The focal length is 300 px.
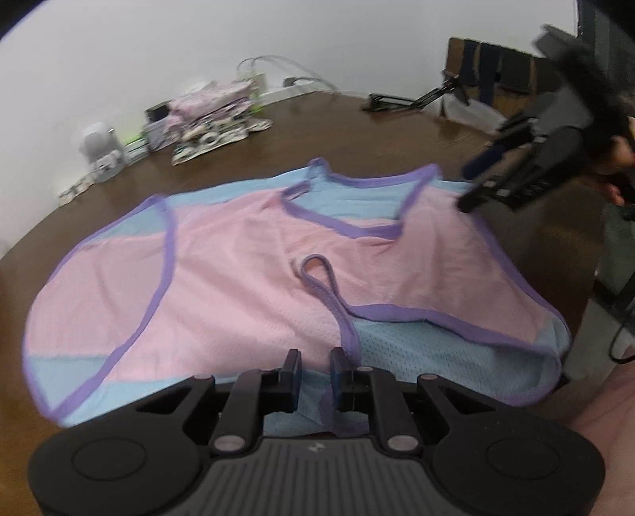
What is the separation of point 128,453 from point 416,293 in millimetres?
183

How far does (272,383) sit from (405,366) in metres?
0.084

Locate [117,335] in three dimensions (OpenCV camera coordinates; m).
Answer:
(-0.164, 0.041, 0.200)

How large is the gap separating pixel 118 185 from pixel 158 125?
167mm

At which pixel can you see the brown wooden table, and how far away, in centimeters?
(356, 130), 42.1 centimeters

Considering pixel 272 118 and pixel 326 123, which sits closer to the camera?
pixel 326 123

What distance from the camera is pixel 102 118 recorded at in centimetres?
44.8

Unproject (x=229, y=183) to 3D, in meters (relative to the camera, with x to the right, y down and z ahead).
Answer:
(-0.107, -0.125, 0.335)

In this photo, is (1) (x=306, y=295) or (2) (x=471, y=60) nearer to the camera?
(1) (x=306, y=295)

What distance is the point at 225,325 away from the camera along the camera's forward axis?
18.8cm

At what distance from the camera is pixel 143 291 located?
0.229 m

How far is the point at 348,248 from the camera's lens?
0.227m

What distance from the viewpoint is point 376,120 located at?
45.0 cm

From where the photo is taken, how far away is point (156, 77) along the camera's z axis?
46.9 cm

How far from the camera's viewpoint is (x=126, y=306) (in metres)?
0.220

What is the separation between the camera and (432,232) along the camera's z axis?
0.232 meters

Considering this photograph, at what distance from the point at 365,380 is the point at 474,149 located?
405mm

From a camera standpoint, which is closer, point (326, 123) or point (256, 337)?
point (256, 337)
